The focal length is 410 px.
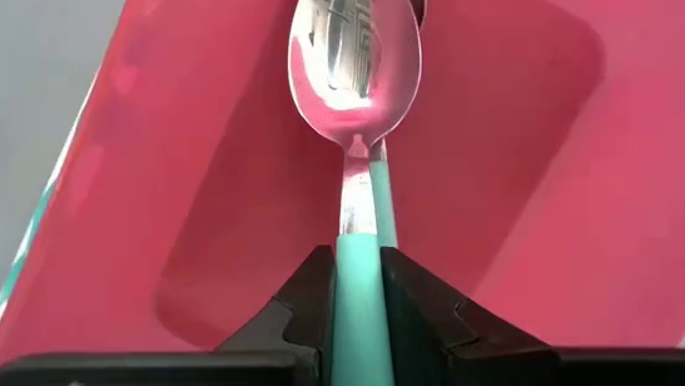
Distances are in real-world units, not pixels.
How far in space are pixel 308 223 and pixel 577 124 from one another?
99 millimetres

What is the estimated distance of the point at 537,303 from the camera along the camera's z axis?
5.93 inches

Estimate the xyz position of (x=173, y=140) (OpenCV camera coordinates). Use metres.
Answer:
(-0.061, -0.019, 0.145)

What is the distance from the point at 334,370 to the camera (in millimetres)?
79

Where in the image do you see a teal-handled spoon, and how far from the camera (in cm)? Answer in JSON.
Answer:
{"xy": [353, 127], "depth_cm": 11.4}

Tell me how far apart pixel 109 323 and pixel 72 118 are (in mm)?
80

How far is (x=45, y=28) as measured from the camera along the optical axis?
141 mm

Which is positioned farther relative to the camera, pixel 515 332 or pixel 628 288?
pixel 628 288

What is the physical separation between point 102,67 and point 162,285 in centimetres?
8.3

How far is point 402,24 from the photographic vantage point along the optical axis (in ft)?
0.375

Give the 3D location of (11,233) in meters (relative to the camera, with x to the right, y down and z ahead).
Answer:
(-0.128, 0.016, 0.151)

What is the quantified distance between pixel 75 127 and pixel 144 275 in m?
0.061

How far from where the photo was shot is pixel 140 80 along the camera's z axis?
14.1 cm

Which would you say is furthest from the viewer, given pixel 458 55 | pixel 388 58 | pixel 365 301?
pixel 458 55

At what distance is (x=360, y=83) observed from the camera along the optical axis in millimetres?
114

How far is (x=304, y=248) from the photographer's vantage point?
0.491 feet

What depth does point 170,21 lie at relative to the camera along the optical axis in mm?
140

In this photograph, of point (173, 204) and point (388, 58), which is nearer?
point (388, 58)
